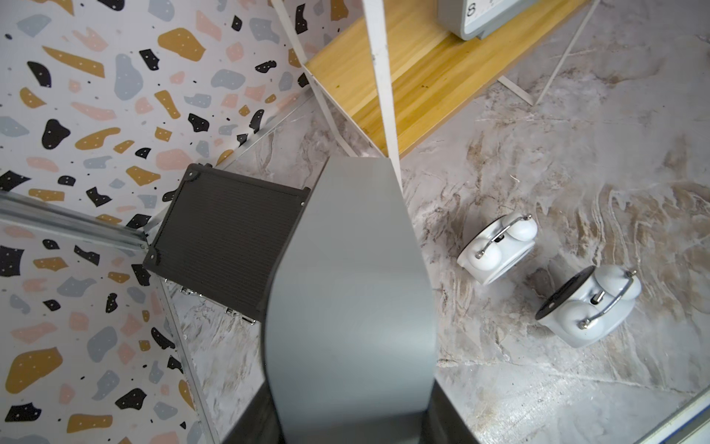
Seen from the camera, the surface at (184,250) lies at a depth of 43.8 cm.
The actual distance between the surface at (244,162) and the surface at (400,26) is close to 38.5 cm.
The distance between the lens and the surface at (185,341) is 46.7 cm.
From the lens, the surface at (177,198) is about 47.4 cm away.
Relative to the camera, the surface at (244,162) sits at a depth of 54.2 cm.
